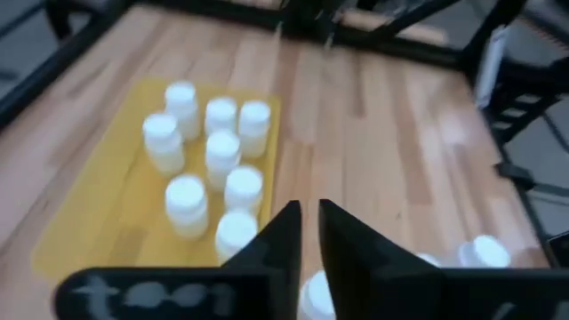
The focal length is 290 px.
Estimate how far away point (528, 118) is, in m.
0.71
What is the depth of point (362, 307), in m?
0.06
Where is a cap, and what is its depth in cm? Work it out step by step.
Pixel: (244, 187)
Edges: (242, 206), (244, 165)
Size in pixels = √((244 − 242)² + (206 − 165)²) = 41 px
True size ≈ 4.3 cm
Depth = focal length × true size ÷ size in pixels = 290 × 4.3 ÷ 41 = 30.4 cm
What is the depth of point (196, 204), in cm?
26.5
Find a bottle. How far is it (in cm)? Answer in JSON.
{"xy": [163, 137], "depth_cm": 30.7}
